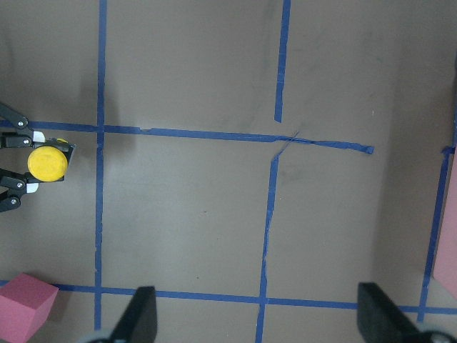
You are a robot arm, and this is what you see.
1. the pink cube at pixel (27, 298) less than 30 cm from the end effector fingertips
No.
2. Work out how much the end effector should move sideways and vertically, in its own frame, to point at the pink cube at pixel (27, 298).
28.7 cm to the left / 14.1 cm down.
